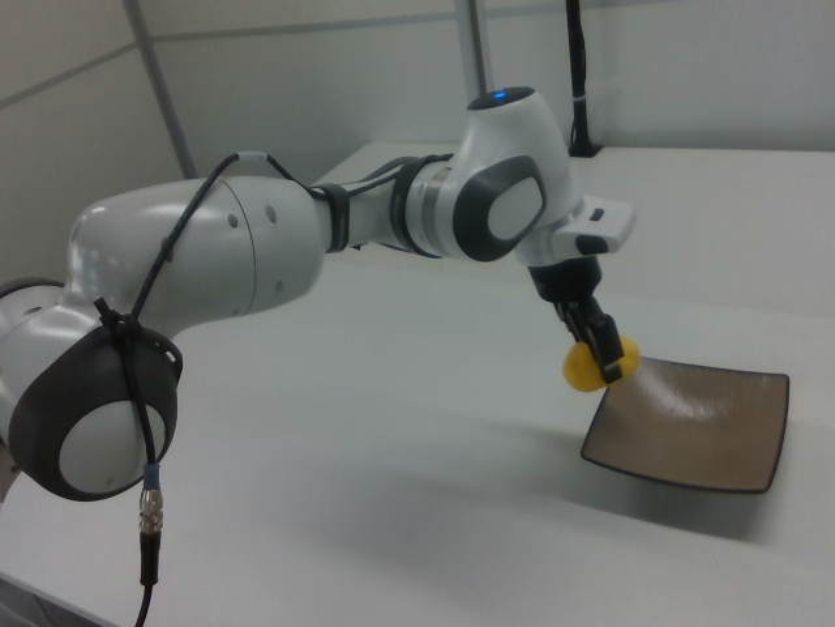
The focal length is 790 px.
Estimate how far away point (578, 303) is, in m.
0.858
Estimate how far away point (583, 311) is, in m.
0.862
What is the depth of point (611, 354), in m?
0.870
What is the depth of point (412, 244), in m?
0.798
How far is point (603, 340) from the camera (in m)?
0.855
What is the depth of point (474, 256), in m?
0.747
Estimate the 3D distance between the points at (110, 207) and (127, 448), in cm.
16.9
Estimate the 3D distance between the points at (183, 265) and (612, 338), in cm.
48.3
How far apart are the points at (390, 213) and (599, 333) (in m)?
0.256
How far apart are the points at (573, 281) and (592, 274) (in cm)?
2.5
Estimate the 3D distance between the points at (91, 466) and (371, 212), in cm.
38.7
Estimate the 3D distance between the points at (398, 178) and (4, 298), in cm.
37.5
